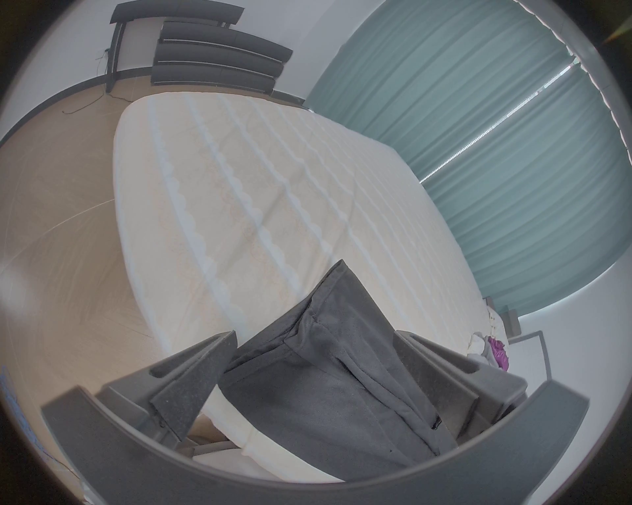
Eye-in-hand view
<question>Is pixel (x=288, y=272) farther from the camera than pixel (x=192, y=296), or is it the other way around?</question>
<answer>pixel (x=288, y=272)</answer>
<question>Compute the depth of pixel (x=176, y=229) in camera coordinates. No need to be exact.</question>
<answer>146 mm</answer>
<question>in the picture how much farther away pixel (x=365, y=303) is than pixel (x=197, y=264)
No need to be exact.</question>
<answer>97 mm</answer>
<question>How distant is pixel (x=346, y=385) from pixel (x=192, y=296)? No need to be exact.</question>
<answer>193 mm</answer>
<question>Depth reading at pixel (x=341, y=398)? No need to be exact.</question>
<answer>157 mm</answer>
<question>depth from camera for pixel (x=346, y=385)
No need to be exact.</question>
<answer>167 mm</answer>
